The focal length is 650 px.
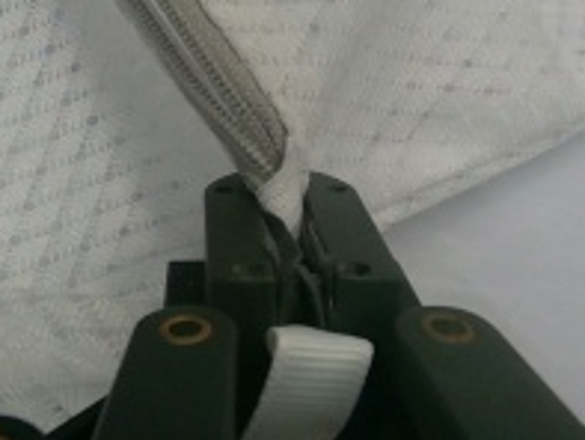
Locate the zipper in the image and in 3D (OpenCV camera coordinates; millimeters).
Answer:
(224, 84), at (-11, -21, 97)

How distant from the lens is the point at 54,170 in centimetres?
12.7

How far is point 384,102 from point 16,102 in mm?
84

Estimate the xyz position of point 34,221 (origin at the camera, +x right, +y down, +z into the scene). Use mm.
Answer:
(-51, 0, 122)

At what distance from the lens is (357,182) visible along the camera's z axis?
140 millimetres

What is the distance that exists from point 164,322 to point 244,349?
0.010 metres

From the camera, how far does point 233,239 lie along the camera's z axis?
85 mm

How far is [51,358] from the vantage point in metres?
0.107

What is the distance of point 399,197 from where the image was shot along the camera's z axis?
14.1 centimetres

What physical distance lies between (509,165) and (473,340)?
94mm

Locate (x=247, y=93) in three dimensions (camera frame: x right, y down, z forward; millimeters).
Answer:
(-7, -19, 97)

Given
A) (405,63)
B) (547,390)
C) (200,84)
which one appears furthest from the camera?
(405,63)

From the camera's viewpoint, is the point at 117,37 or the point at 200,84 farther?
the point at 117,37

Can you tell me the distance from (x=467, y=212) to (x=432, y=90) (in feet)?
0.099

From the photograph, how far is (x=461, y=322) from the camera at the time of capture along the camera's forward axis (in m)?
0.075

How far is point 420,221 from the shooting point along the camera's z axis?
144 mm

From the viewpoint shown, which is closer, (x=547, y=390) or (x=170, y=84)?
(x=547, y=390)

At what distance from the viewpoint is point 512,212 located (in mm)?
154
